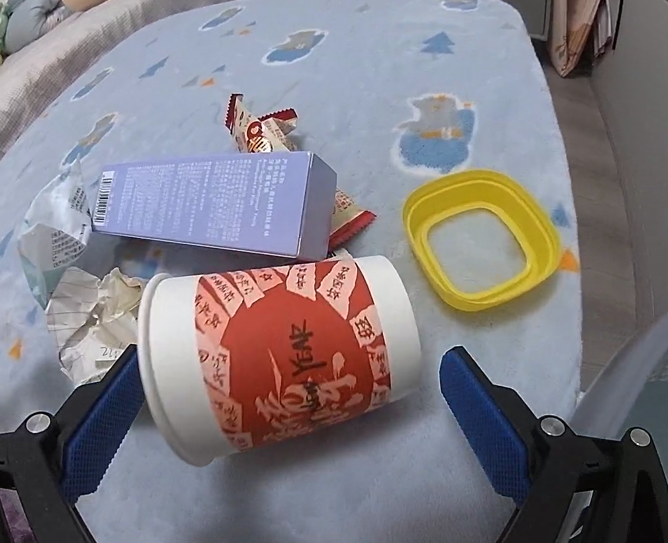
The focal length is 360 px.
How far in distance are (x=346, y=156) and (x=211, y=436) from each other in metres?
0.18

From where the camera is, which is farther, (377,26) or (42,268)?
(377,26)

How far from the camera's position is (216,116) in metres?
0.27

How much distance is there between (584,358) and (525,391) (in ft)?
1.83

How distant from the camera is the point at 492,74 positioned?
0.25m

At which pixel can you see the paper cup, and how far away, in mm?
(278, 359), 96 mm

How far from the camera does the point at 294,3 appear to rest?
0.41 m

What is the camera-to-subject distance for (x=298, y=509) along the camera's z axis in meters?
0.12

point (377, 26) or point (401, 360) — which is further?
point (377, 26)

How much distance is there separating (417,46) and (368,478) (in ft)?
1.11

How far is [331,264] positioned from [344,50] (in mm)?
275

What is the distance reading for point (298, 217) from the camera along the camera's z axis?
0.14 meters

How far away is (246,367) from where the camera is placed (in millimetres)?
94

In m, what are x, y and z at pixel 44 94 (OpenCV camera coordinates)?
(-0.540, -0.330, 0.454)

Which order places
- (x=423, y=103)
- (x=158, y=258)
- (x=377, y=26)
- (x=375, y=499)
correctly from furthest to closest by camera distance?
(x=377, y=26) → (x=423, y=103) → (x=158, y=258) → (x=375, y=499)

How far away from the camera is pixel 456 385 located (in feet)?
0.35

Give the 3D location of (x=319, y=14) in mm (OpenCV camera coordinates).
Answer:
(-10, -318, 366)

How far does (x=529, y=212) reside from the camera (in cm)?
16.0
